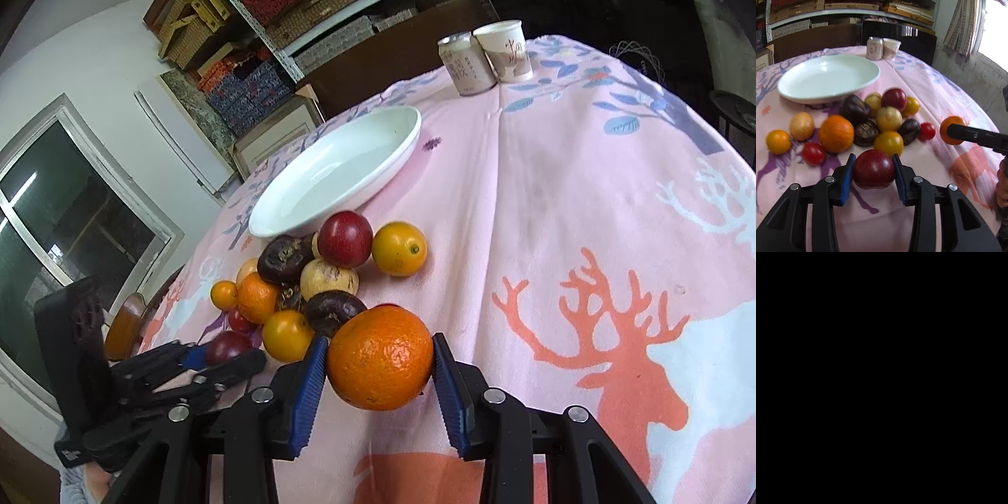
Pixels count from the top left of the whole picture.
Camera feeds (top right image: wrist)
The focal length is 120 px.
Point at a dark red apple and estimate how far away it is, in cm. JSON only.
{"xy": [873, 169], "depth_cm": 9.0}
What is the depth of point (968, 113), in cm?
25.0
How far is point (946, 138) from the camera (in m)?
0.14
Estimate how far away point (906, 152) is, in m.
0.17
